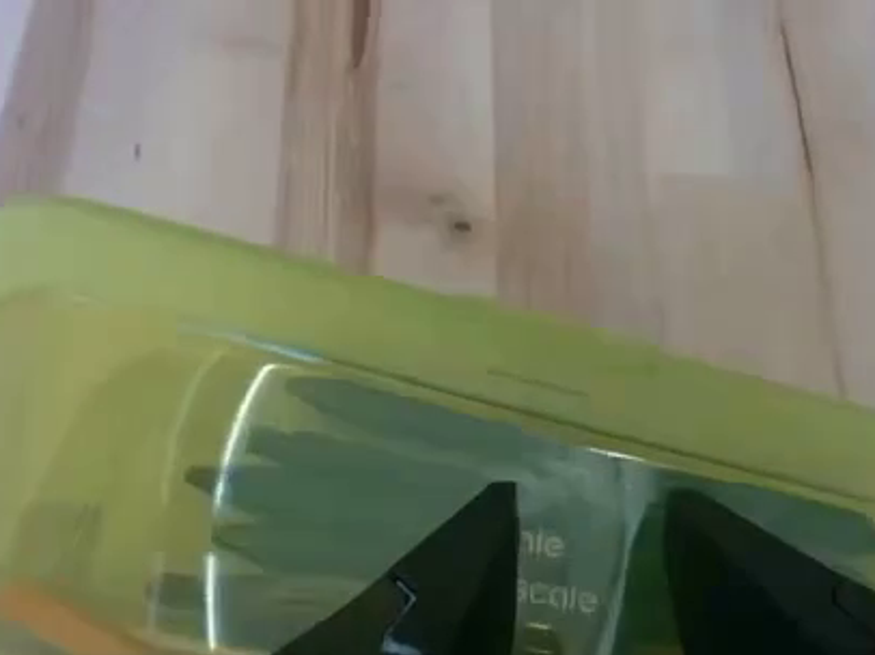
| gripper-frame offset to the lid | left: 70 millimetres, up: 12 millimetres and forward: 11 millimetres |
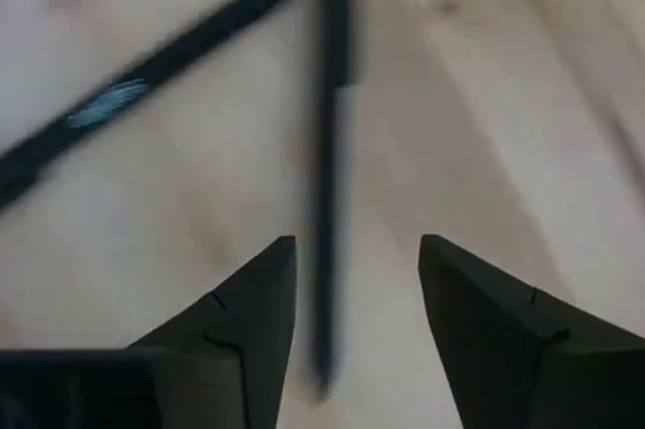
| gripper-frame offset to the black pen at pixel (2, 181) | left: 114 millimetres, up: 9 millimetres and forward: 34 millimetres |
